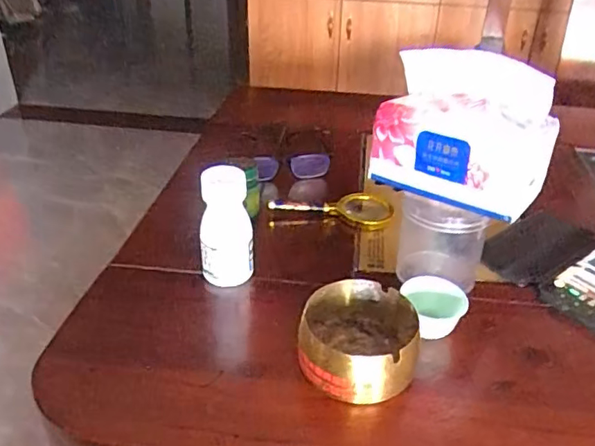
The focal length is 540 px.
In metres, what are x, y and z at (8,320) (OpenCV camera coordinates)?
(-0.777, 0.262, 1.499)

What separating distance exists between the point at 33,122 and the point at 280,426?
8.025 feet

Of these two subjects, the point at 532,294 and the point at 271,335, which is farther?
the point at 532,294

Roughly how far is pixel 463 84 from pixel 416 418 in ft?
0.976

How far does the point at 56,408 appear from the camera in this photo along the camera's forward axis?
411 mm

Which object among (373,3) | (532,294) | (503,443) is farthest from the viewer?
(373,3)

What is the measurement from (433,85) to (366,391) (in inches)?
11.42

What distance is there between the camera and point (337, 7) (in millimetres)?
2441

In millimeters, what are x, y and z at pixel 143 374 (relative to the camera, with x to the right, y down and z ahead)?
(-125, 123, 448)

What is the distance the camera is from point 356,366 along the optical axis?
1.303ft

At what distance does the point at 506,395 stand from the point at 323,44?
2.370 meters

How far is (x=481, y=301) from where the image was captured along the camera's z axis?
0.530m

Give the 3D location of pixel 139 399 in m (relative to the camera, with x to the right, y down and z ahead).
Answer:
(-0.121, 0.136, 0.423)

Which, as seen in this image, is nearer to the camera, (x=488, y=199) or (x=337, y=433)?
(x=337, y=433)

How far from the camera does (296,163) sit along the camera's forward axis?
0.729m

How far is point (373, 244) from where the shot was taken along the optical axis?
649mm

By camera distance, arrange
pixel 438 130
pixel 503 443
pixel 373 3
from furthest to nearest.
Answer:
pixel 373 3 > pixel 438 130 > pixel 503 443

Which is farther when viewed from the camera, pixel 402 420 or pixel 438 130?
pixel 438 130

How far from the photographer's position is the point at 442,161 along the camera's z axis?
484mm

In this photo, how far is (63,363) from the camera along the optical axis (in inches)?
17.80

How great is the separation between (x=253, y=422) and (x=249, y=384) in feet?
0.138

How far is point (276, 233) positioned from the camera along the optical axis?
2.206ft

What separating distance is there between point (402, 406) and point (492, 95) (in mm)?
277
